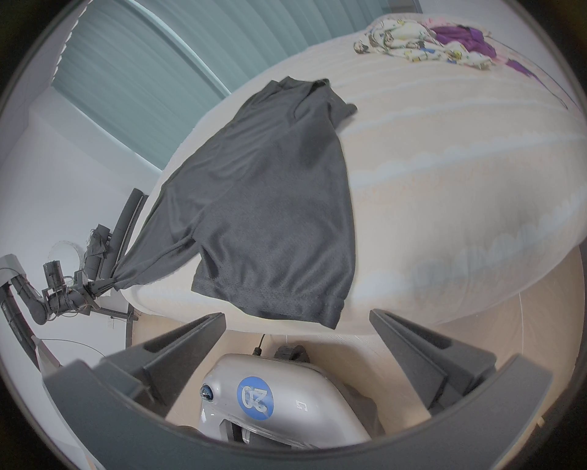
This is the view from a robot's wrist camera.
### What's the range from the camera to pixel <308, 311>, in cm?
Depth: 9.3 cm.

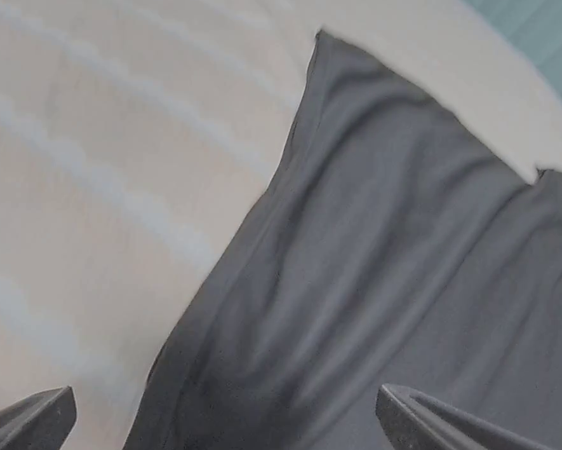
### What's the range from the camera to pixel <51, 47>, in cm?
Depth: 18.2 cm.

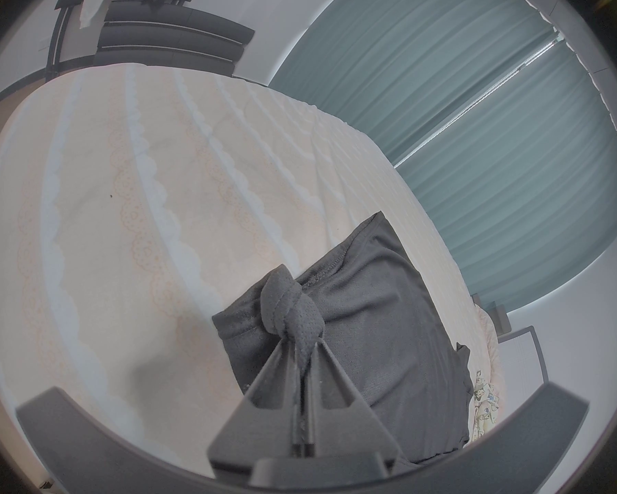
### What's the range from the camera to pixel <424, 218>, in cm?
Depth: 84.7 cm.

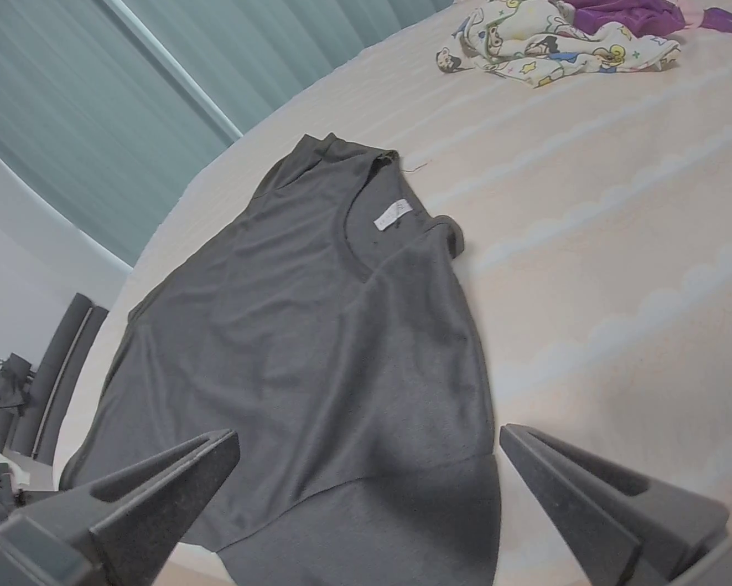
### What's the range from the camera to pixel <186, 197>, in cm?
Depth: 106.6 cm.

